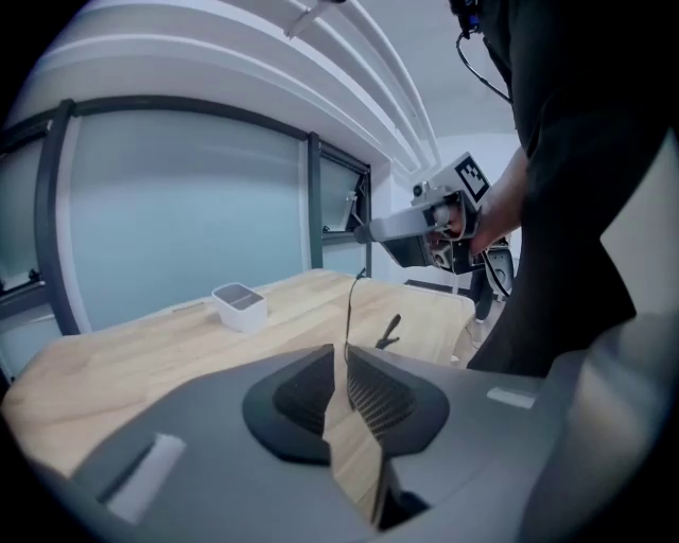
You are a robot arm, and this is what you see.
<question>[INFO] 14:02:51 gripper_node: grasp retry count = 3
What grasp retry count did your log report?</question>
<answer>The log reported a grasp retry count of 3.</answer>
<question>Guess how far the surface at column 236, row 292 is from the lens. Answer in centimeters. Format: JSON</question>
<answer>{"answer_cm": 42}</answer>
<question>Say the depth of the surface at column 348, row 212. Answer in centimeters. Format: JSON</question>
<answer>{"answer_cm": 192}</answer>
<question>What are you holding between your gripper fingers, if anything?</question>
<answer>Nothing.</answer>
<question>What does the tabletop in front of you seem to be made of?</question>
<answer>The tabletop seems to be made of light-coloured wood.</answer>
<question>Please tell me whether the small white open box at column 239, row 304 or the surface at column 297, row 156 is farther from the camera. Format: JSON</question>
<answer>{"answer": "surface at column 297, row 156"}</answer>
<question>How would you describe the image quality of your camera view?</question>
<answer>The view is strongly distorted by a wide-angle fisheye lens, with dark corners and a somewhat soft picture.</answer>
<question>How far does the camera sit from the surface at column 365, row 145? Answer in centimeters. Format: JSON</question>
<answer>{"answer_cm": 136}</answer>
